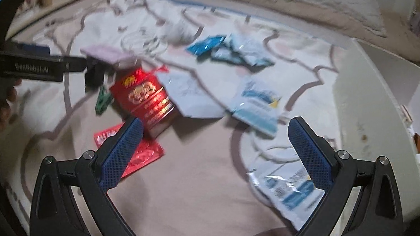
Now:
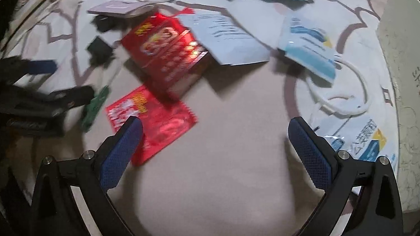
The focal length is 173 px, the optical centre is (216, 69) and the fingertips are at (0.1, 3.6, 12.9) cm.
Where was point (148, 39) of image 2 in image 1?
[132, 90]
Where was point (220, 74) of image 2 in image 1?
[183, 124]
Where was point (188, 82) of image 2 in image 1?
[160, 127]
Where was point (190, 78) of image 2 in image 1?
[161, 124]
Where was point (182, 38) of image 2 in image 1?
[158, 94]
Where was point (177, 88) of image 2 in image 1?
[152, 130]
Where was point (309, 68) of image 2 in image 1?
[252, 125]
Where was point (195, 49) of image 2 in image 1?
[167, 103]
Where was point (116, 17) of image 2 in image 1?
[105, 62]
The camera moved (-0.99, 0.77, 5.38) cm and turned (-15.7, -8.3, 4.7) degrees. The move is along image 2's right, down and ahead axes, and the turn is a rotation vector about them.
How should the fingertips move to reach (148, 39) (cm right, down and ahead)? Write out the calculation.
Same point in image 1: (132, 90)
Lens distortion: too large to triangulate
Depth ≈ 15.1 cm
Right of the camera ≈ -6.4 cm
Down from the camera ≈ -2.8 cm
From the fingertips = (right, down, depth) − fingertips = (-6.4, -2.8, 15.1) − (0.1, 3.6, 12.9) = (-6.5, -6.4, 2.2) cm
If I closed now, would that point be between the fingertips? no
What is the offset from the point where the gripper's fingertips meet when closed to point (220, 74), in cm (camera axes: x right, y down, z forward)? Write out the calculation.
Same point in image 1: (183, 124)
Lens distortion: small
Without the rotation = (183, 124) rotated by (15.7, 8.3, -4.7) degrees = (212, 76)
Shift in x = 212 − 220 = -8 px, too small to triangulate
Depth ≈ 15.4 cm
Right of the camera = (x − centre x) × depth ÷ focal length = (220 − 216) × 15.4 ÷ 173 = 0.4 cm
Down from the camera = (y − centre y) × depth ÷ focal length = (74 − 69) × 15.4 ÷ 173 = 0.4 cm
From the fingertips = (right, down, depth) − fingertips = (0.4, 0.4, 15.4) − (0.1, 3.6, 12.9) = (0.3, -3.2, 2.5) cm
If I closed now, would that point be between the fingertips? no
